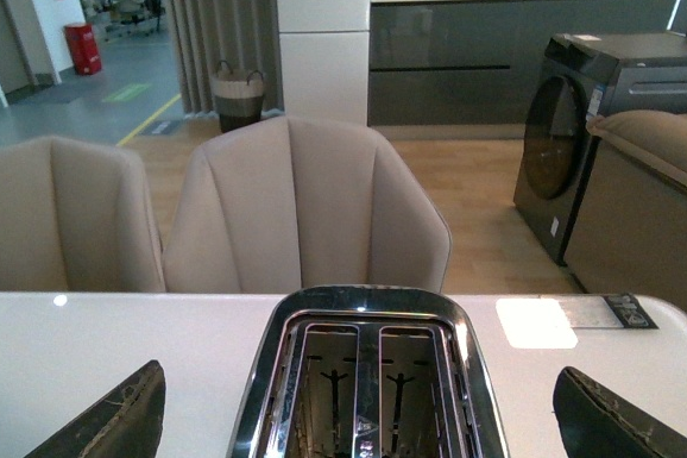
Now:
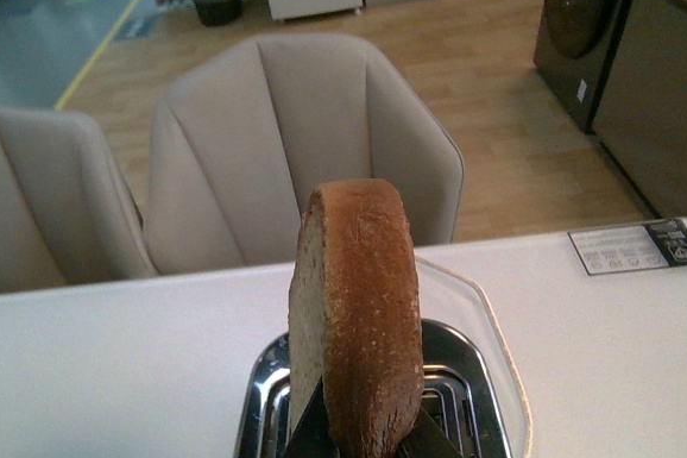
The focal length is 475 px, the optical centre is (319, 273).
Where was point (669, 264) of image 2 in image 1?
[624, 326]
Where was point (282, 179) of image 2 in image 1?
[290, 234]
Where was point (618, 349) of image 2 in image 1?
hidden
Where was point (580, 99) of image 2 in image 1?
[553, 233]
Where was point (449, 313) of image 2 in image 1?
hidden
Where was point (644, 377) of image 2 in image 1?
hidden
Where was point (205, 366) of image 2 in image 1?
[204, 366]
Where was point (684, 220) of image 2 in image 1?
[636, 296]
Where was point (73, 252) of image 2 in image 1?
[87, 271]
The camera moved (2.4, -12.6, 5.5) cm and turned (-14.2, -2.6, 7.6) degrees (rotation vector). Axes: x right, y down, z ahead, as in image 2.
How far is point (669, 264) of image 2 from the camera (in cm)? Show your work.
Match in image 1: (624, 326)
Lens distortion: small
Corrected for the turn = (624, 326) rotated by (14.2, 2.6, -7.6) degrees = (657, 163)
Shift in y = 163 - 264 = -101 px
Pixels from centre = 163 - 273 = -110 px
Depth = (focal length * move down - pixels from centre * move ahead) / shift = (475 * (-12.6) - (-110) * 5.5) / (-101) = (-5985 - (-605)) / (-101) = -5380 / (-101) = 53.3 cm
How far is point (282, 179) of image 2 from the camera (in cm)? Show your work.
Match in image 1: (290, 234)
Lens distortion: small
Corrected for the turn = (290, 234) rotated by (14.2, 2.6, -7.6) degrees = (297, 114)
Shift in y = 114 - 179 = -65 px
Pixels from centre = 114 - 273 = -159 px
Depth = (focal length * move down - pixels from centre * move ahead) / shift = (475 * (-12.6) - (-159) * 5.5) / (-65) = (-5985 - (-874.5)) / (-65) = -5110.5 / (-65) = 78.6 cm
